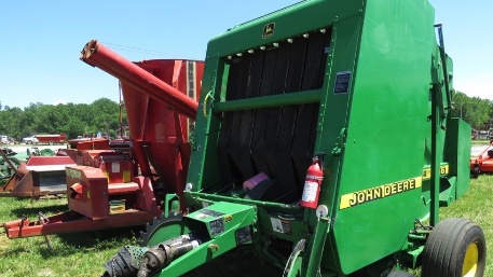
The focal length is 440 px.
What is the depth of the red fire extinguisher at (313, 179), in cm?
302.5
